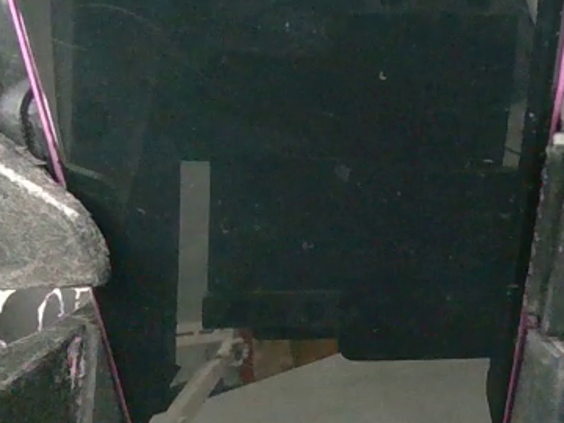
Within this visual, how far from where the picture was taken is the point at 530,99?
8.8 cm

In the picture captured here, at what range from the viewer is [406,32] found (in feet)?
0.28

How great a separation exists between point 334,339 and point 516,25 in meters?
0.06

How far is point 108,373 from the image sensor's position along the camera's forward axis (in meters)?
0.12

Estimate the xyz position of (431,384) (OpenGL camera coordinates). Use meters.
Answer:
(0.026, -0.030, -0.115)

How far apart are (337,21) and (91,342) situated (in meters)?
0.07

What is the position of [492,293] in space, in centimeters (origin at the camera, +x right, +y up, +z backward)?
(3.3, -1.3, -10.4)

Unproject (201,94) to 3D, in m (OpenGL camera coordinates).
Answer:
(-0.011, 0.016, -0.094)

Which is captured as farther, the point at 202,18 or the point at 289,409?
the point at 289,409

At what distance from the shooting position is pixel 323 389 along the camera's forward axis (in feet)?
0.39

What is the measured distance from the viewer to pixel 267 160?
0.10m

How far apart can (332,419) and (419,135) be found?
0.186ft

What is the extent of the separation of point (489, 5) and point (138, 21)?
4.5 cm

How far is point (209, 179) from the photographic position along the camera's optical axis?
0.327 feet

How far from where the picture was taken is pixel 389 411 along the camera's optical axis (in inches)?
4.68

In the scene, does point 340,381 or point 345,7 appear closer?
point 345,7

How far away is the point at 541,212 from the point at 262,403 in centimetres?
5.9

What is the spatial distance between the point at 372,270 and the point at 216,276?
2.4cm

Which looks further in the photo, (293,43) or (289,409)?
(289,409)

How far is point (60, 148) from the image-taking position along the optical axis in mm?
101

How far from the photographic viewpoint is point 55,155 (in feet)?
0.34
